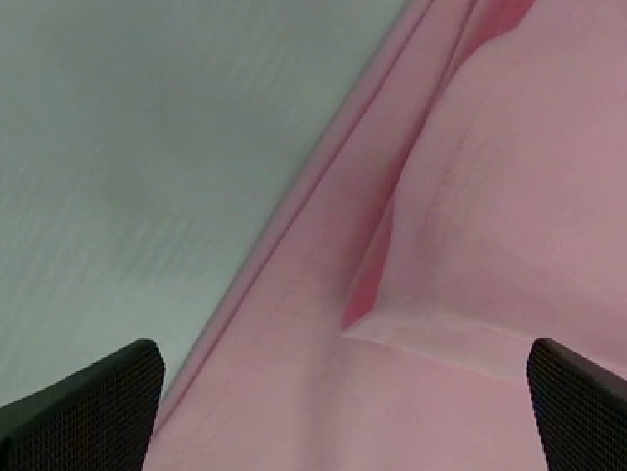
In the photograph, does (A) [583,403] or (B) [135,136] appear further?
(B) [135,136]

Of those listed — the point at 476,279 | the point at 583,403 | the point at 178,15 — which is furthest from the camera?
the point at 476,279

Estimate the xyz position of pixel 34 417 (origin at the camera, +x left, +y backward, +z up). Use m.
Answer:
(0.041, -0.097, -0.027)

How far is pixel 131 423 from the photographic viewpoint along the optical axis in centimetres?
12.8

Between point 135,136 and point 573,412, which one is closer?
point 573,412

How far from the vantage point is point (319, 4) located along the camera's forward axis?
17.5cm

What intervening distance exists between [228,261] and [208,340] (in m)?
0.028

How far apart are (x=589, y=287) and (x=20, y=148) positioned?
175 millimetres

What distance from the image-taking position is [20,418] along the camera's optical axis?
9.6 cm

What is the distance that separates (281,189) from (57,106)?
0.207 feet

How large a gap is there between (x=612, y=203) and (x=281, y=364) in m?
0.116

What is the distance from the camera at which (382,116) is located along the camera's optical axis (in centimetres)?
18.5

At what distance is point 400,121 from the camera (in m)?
0.186

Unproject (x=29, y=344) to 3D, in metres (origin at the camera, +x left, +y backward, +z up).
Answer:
(0.085, -0.196, -0.033)

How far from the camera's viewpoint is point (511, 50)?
184 millimetres

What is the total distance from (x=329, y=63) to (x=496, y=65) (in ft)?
0.156

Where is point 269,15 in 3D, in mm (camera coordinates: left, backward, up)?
(11, -175, 57)

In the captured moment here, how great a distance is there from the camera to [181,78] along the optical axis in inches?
6.96

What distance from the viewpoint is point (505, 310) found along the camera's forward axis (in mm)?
206

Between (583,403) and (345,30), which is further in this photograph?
(345,30)

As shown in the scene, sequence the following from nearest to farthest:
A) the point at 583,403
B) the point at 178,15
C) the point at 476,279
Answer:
1. the point at 583,403
2. the point at 178,15
3. the point at 476,279

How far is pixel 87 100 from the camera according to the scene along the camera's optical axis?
0.177m
